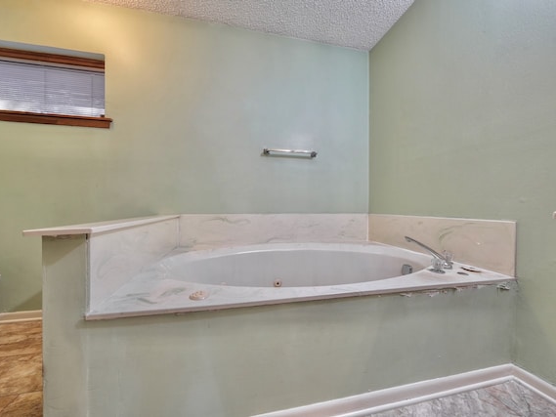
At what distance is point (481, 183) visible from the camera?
1.03 m

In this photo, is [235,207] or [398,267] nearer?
[398,267]

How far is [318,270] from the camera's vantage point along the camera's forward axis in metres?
1.45

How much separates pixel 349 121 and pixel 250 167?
2.95ft

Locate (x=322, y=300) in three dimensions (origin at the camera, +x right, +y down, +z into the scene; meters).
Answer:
(0.14, 0.30, 0.70)

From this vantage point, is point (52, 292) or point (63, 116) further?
point (63, 116)

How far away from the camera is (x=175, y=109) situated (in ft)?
4.91

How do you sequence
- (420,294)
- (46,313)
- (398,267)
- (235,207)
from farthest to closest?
(235,207) → (398,267) → (420,294) → (46,313)

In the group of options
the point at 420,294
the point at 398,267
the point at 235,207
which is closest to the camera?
the point at 420,294

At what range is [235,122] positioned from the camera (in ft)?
5.19

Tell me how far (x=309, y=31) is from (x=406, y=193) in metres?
1.37

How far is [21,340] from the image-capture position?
3.62 feet

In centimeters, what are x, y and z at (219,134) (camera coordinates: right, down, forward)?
(-43, -54, 156)

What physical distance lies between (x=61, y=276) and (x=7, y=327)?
4.14 feet

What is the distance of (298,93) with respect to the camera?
5.49 ft

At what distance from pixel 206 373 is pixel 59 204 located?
1471 mm

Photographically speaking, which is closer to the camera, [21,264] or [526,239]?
[526,239]

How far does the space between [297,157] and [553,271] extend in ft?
4.50

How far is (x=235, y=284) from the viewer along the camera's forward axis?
131 centimetres

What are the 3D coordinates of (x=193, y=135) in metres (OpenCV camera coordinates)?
(-0.60, -0.52, 1.52)

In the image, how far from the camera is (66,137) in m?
1.35

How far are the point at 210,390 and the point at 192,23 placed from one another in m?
2.08

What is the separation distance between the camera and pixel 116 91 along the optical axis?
141cm
